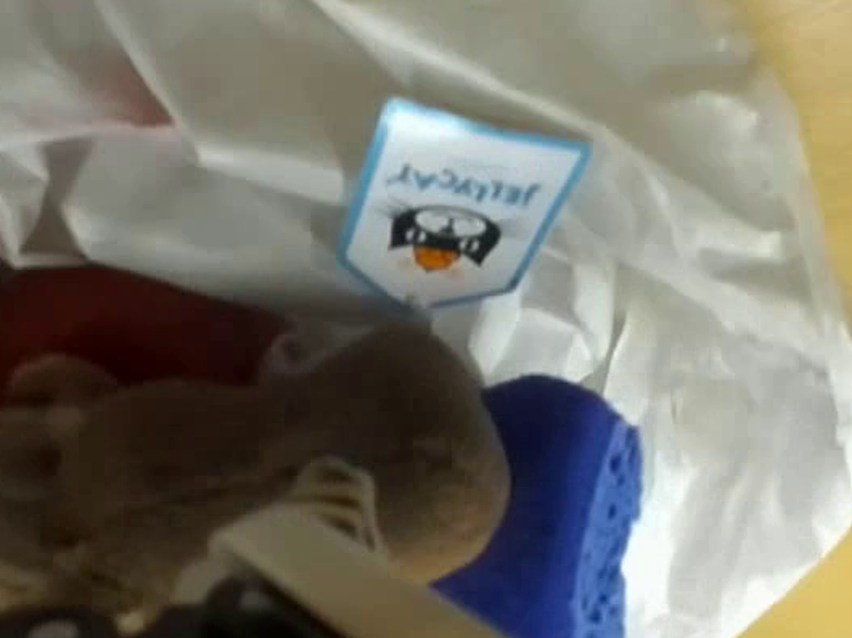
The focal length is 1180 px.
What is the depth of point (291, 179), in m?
0.19
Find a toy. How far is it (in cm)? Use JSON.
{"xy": [159, 478], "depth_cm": 18.6}
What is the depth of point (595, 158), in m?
0.18
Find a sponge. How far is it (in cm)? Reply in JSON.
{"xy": [547, 502], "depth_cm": 20.5}
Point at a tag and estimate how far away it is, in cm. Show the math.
Pixel: (465, 206)
Opposite edges: (356, 189), (546, 236)
Apparent size = √((546 - 356)² + (236 - 189)²) = 196 px
Physical size ≈ 3.3 cm
Distance from the camera = focal length × physical size / apparent size = 1180 × 3.3 / 196 = 19.9 cm
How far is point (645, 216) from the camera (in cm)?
19.1
